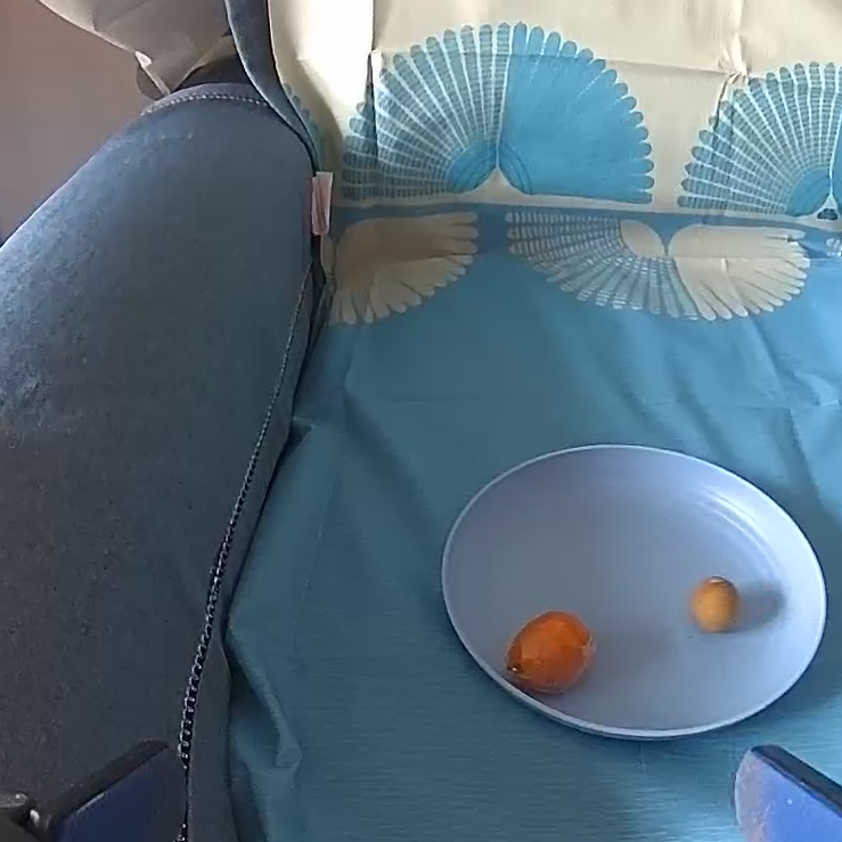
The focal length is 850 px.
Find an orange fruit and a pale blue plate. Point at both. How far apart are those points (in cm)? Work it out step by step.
Orange fruit: pixel (549, 651), depth ≈ 39.0 cm
Pale blue plate: pixel (763, 563), depth ≈ 44.8 cm
Difference across the image ≈ 13.1 cm
Depth difference = 44.8 - 39.0 = 5.8 cm
Straight-line distance = √(difference across the image² + depth difference²) = √(13.1² + 5.8²) = 14.3 cm
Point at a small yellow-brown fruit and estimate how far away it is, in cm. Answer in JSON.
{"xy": [714, 603], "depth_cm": 42.2}
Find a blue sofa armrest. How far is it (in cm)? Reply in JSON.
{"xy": [68, 426], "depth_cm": 33.2}
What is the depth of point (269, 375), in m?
0.525
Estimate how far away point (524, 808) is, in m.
0.362
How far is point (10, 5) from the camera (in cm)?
72.1
